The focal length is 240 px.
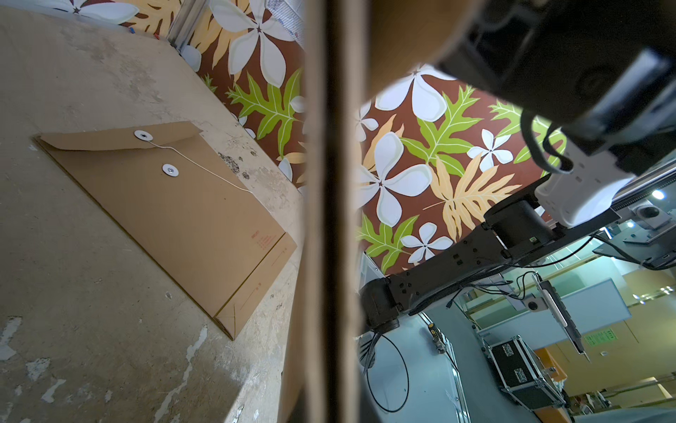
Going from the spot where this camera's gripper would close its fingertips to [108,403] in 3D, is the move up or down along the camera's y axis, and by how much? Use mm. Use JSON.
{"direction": "down", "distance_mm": 119}

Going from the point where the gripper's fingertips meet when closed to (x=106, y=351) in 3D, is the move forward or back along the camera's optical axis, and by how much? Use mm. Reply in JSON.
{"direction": "forward", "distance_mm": 141}

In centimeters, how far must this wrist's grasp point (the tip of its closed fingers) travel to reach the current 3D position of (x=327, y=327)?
1.0

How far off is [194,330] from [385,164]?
555 mm

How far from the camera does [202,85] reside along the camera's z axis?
0.615 meters

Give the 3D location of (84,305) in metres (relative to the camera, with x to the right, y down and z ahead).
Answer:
(-0.257, 0.093, 0.242)

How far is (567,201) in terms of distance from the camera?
0.270 metres

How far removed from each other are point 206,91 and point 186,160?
27.4 cm

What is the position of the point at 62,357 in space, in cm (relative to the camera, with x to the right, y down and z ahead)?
(-24.7, 12.7, 21.4)

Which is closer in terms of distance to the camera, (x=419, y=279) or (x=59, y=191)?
(x=59, y=191)

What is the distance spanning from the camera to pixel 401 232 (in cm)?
74.0

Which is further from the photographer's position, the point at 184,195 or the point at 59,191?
the point at 184,195

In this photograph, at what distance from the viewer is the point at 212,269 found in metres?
0.362

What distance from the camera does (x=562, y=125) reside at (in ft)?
0.217

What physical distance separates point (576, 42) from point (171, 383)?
1.260ft

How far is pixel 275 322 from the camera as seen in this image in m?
0.398

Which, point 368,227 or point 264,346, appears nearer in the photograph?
point 264,346

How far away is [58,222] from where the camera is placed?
0.261 meters

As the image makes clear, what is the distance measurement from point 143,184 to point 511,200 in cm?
56.3

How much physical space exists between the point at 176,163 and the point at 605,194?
22.51 inches

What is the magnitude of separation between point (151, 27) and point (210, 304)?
0.670 meters

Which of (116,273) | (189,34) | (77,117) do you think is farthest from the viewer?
(189,34)

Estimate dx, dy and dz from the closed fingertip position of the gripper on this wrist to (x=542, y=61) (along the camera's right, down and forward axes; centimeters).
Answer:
(6.2, -9.1, -2.4)

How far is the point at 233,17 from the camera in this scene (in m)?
0.626

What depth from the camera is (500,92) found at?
7.9 centimetres

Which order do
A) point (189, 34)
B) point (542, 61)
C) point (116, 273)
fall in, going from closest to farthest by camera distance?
1. point (542, 61)
2. point (116, 273)
3. point (189, 34)

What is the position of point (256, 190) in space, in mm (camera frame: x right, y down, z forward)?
(-181, -37, 544)
